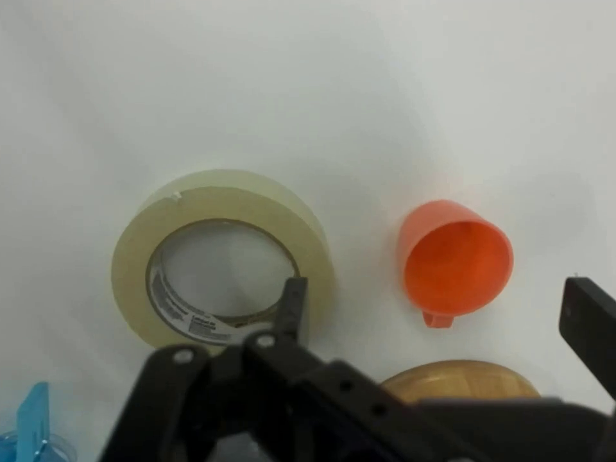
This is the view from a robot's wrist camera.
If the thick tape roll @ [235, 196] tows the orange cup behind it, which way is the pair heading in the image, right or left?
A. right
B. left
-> B
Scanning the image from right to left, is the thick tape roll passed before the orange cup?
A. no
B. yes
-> A
